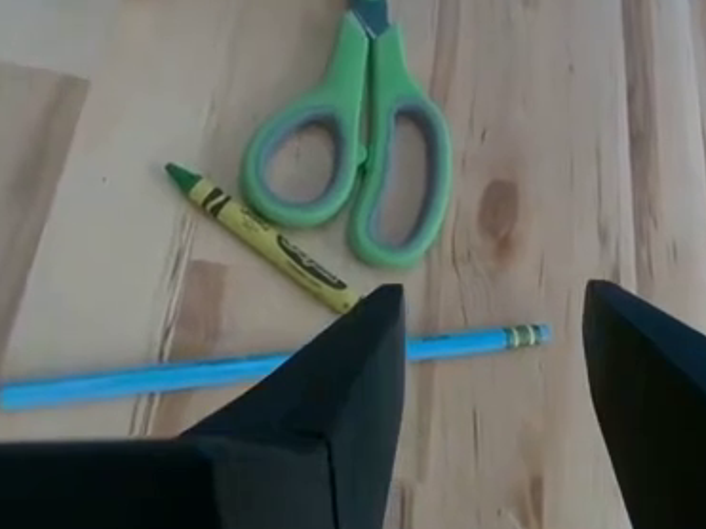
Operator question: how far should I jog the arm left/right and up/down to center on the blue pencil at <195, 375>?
84 mm to the left; 61 mm down.
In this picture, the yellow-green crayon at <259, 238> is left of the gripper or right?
Left.
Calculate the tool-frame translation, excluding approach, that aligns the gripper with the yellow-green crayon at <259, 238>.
70 mm to the left; 29 mm down.
